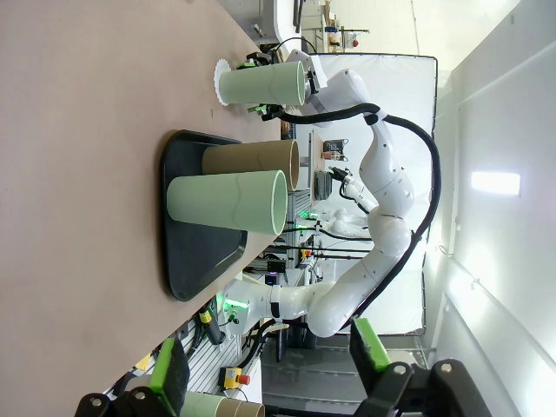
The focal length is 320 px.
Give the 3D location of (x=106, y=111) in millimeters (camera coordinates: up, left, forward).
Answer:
(108, 173, 287)

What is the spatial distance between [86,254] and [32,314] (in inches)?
3.46

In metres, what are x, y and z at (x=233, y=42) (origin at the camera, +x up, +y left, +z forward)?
(0.376, 0.085, 0.612)

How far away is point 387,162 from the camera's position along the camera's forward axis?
0.671m

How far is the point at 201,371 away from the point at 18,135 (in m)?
0.906

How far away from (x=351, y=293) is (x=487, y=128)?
2.987 metres

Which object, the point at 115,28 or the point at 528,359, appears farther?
the point at 528,359

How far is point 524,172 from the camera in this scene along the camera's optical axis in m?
2.082

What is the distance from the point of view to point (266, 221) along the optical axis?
37.3cm

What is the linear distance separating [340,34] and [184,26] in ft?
13.095

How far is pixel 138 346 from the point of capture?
364mm

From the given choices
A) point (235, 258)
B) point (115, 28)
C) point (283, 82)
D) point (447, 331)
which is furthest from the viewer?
point (447, 331)

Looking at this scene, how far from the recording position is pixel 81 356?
26.0 cm

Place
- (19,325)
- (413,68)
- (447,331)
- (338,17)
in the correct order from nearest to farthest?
1. (19,325)
2. (413,68)
3. (447,331)
4. (338,17)

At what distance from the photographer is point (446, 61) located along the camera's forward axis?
3.531 m

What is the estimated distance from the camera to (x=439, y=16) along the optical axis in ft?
10.979

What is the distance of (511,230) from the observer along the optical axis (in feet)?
7.511

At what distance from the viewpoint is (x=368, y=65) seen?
3057mm

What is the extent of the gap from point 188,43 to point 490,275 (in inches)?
129.02

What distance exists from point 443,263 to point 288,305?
3492 millimetres

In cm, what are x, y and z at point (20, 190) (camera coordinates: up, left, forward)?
(1.9, 20.0, 19.4)

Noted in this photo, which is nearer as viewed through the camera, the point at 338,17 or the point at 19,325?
the point at 19,325

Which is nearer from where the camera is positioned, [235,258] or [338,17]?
[235,258]
